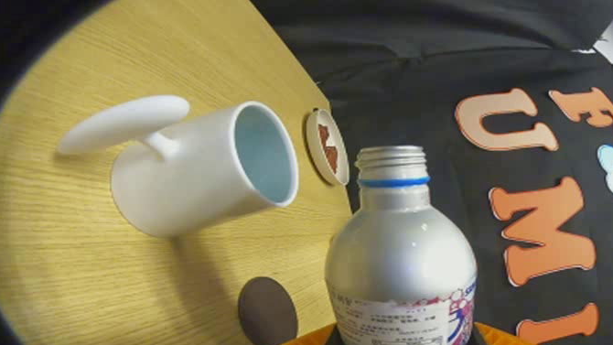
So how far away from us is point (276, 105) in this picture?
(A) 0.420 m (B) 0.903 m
A

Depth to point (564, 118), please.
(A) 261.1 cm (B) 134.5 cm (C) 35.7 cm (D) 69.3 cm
D

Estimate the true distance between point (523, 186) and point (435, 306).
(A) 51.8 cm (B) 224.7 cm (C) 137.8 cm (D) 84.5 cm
D

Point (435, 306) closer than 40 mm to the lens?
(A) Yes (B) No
B

